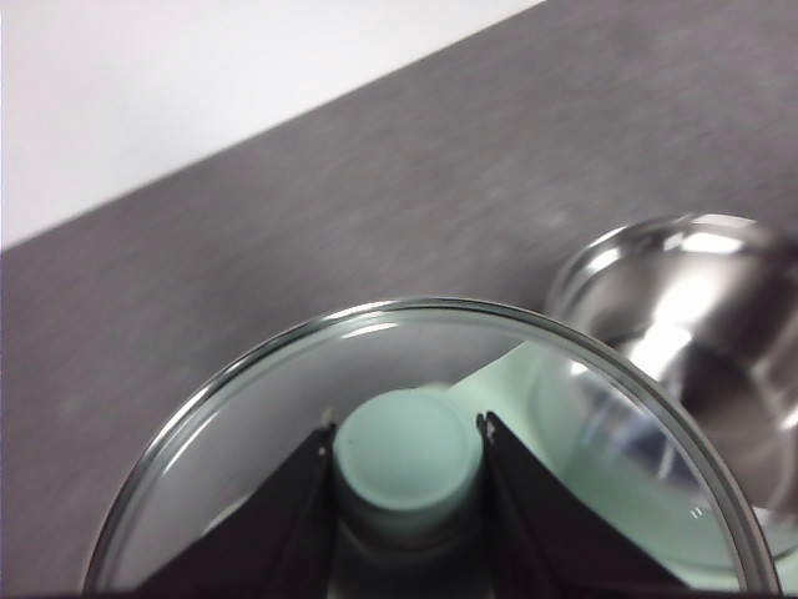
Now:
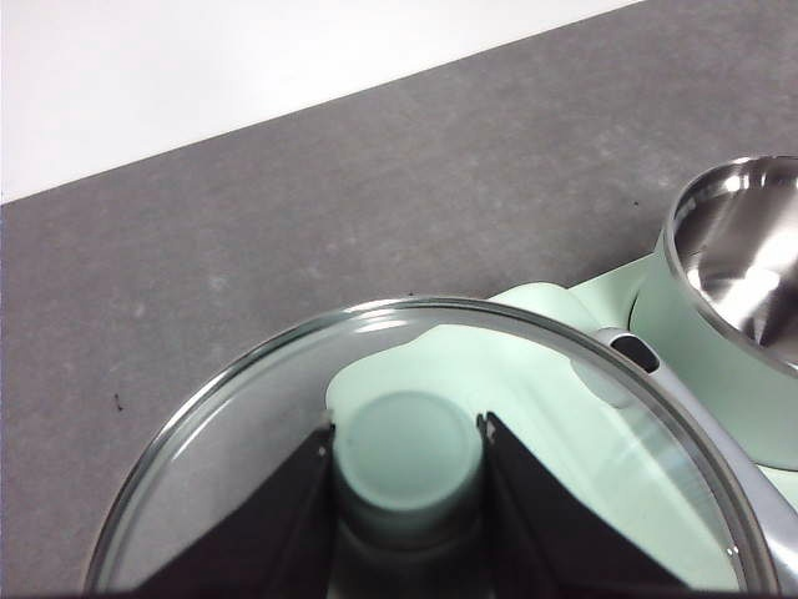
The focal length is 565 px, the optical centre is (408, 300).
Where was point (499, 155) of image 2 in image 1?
[381, 209]
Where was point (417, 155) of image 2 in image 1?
[292, 220]
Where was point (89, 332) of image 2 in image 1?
out of view
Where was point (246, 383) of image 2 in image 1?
moved
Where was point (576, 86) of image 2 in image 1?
[455, 121]
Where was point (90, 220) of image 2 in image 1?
out of view
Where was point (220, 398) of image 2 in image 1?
moved
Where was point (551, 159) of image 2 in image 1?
[437, 207]
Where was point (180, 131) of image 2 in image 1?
[13, 229]
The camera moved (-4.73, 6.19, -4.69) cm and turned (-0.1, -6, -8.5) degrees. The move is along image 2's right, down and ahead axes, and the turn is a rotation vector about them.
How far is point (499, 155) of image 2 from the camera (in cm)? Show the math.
Same point in image 1: (381, 209)
Lens distortion: small
With the camera's turn undone = (381, 209) rotated by (0.1, 6, 8.5) degrees = (454, 209)
Disparity in y = 209 − 155 = 54 px
Pixels from centre = 209 − 300 = -91 px
Depth = (focal length × move down − pixels from centre × move ahead) ÷ disparity = (565 × 6.19 − (-91) × (-4.69)) ÷ 54 = (3497.35 − 426.79) ÷ 54 = 3070.56 ÷ 54 = 56.9 cm
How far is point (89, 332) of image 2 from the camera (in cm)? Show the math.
Same point in image 1: out of view, so can't triangulate
Depth by eye ≈ 45.2 cm
